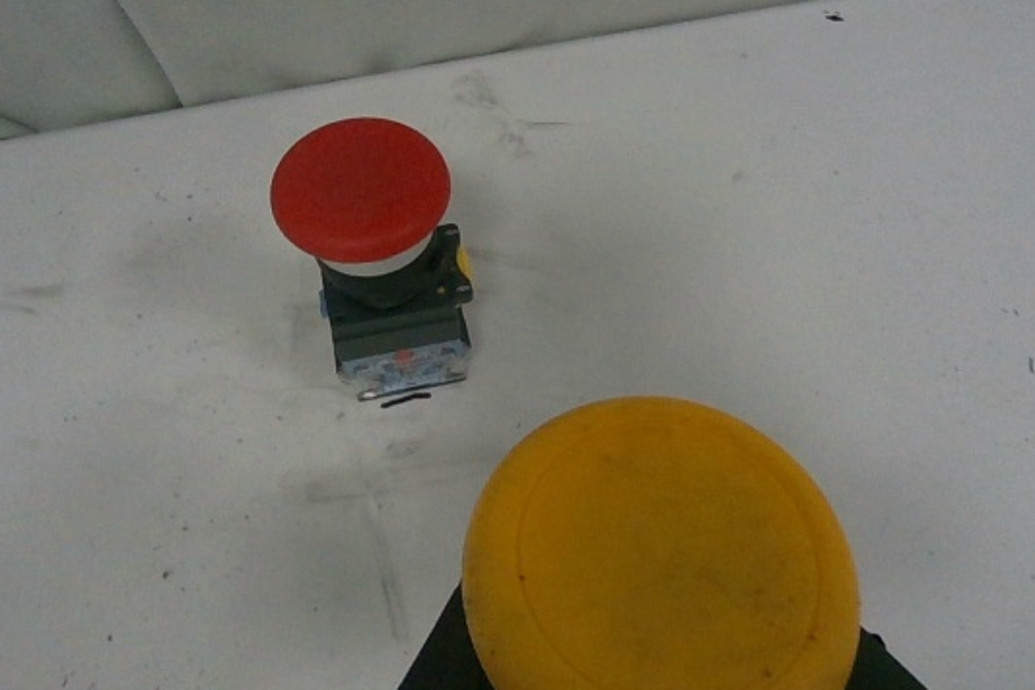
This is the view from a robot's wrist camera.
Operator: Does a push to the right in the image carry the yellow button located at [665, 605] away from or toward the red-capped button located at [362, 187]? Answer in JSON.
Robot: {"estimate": "away from"}
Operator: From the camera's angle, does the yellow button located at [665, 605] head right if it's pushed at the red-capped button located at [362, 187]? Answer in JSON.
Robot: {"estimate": "no"}
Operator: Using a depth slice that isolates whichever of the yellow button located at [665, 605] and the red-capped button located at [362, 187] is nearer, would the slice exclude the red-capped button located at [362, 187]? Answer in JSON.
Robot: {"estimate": "yes"}
